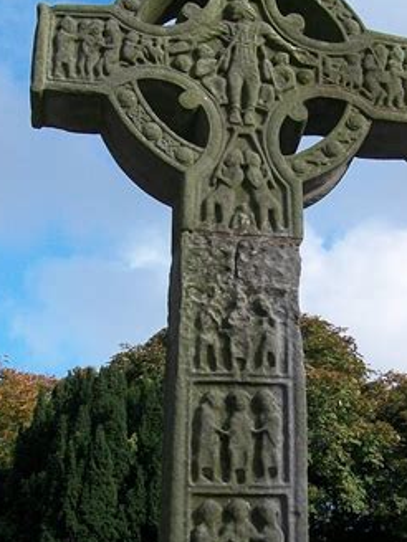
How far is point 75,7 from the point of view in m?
5.09

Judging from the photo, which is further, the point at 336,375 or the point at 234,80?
the point at 336,375

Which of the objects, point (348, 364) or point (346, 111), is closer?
point (346, 111)

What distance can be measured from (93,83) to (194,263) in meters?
1.07

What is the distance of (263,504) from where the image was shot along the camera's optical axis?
4.13m

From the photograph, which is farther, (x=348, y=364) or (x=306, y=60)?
(x=348, y=364)

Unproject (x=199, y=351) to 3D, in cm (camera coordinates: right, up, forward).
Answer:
(-2, -35, 438)

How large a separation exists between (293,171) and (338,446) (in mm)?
17487

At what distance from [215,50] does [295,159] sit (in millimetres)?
724

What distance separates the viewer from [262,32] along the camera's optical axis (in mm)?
5145

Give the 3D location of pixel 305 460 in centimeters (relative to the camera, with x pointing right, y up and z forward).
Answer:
(44, -81, 425)

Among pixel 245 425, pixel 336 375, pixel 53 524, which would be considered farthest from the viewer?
pixel 336 375

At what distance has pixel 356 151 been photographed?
5030 millimetres

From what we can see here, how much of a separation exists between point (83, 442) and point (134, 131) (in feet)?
47.7

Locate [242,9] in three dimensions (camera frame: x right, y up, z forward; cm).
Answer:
(20, 134, 517)

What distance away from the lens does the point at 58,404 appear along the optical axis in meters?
19.9

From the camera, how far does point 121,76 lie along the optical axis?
16.2 ft

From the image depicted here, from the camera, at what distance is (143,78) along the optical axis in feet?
16.2

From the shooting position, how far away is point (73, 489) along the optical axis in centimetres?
1794

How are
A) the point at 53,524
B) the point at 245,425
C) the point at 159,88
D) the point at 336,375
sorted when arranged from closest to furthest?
1. the point at 245,425
2. the point at 159,88
3. the point at 53,524
4. the point at 336,375

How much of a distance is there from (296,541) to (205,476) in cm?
46

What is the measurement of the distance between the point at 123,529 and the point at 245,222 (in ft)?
46.4

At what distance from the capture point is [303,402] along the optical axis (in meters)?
4.31
